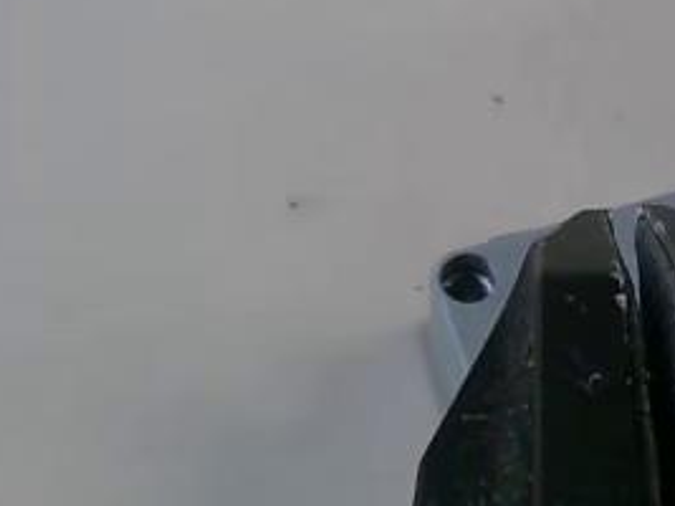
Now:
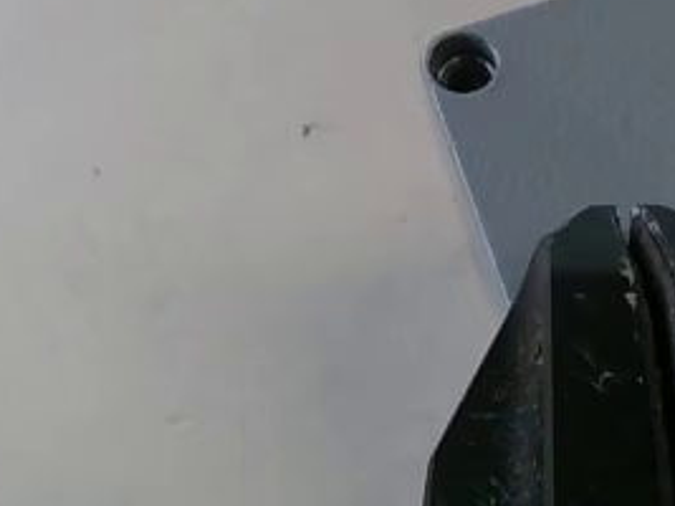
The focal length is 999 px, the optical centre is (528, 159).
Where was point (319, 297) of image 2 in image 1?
[292, 361]
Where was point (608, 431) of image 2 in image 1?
on the gripper
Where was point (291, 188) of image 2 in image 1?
[276, 258]
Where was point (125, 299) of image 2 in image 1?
[109, 337]
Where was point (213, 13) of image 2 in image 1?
[219, 83]
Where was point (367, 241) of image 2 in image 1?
[339, 317]
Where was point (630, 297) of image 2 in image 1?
on the gripper
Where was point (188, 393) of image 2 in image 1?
[161, 434]
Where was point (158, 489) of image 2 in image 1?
out of view
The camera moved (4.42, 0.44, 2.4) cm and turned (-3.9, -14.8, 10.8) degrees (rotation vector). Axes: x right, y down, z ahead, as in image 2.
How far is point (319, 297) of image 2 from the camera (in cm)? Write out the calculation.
Same point in image 1: (292, 361)
Lens distortion: small
Corrected for the turn = (292, 361) rotated by (3.9, 14.8, -10.8) degrees = (588, 303)
Disparity in x = 588 - 319 = 269 px
Pixels from centre = 588 - 528 = 60 px
Depth = (focal length × move right - pixels from centre × move ahead) / disparity = (999 × 4.42 - 60 × 2.4) / 269 = (4415.58 - 144) / 269 = 4271.58 / 269 = 15.9 cm
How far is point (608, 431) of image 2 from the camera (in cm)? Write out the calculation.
Same point in image 1: it moves with the camera, so can't triangulate
Depth by eye ≈ 6.5 cm
